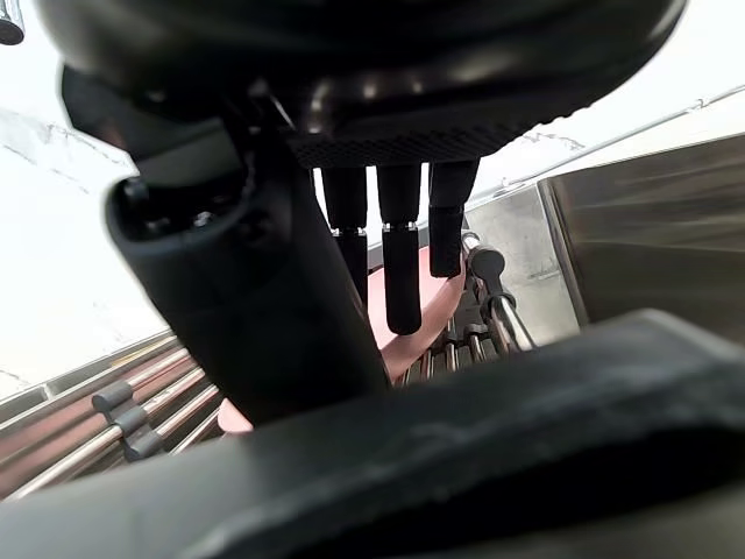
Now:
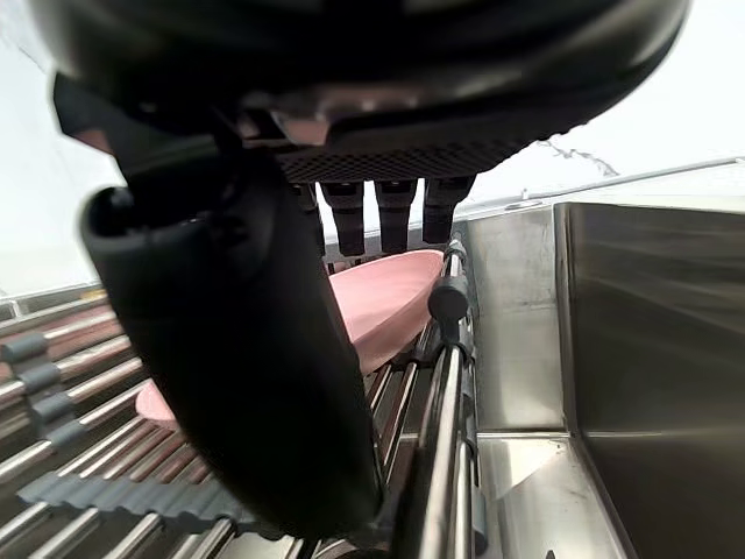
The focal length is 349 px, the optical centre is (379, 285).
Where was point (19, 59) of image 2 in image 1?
[13, 159]
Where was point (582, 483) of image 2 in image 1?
hidden
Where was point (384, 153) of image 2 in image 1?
on the gripper
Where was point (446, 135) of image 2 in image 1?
on the gripper
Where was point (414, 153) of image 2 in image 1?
on the gripper
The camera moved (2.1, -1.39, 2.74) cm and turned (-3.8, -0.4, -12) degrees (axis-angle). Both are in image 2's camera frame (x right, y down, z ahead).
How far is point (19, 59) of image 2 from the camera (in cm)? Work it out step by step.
Match in image 1: (13, 159)
Lens distortion: too large to triangulate
Depth by eye ≈ 51.2 cm
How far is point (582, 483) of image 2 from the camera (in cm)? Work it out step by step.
Match in image 1: hidden, so can't triangulate
Depth by eye ≈ 25.2 cm
